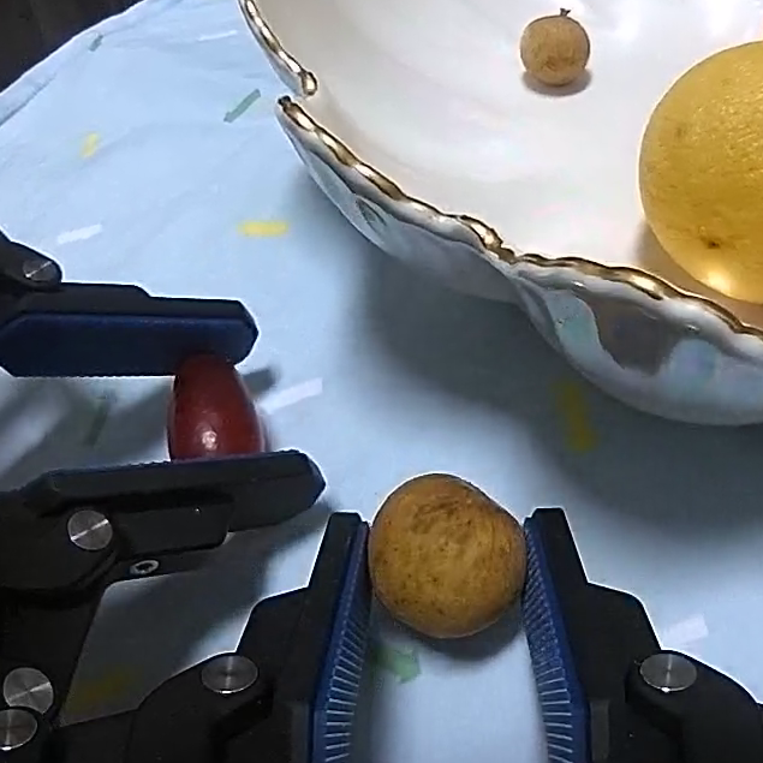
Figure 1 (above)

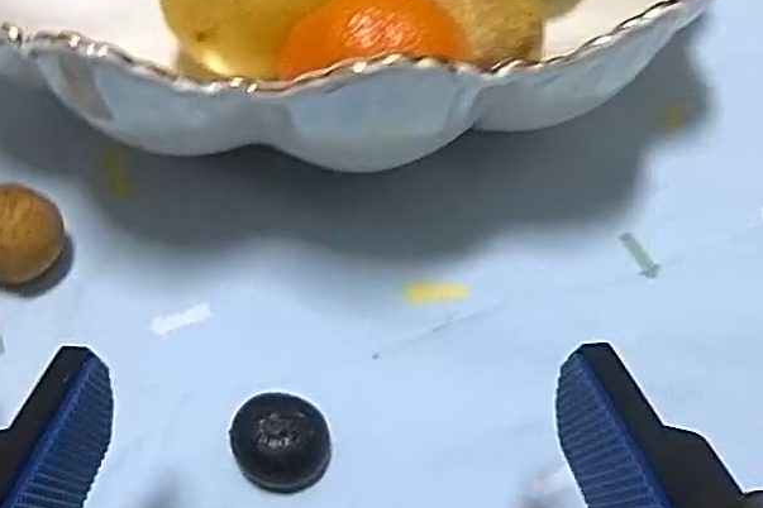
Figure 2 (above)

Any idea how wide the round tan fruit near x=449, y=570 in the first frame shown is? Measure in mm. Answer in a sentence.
Measured across, the round tan fruit near x=449, y=570 in the first frame shown comes to 26 mm.

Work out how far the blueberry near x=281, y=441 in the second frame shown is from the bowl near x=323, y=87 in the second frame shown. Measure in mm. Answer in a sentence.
The bowl near x=323, y=87 in the second frame shown lies at a distance from the blueberry near x=281, y=441 in the second frame shown of about 73 mm.

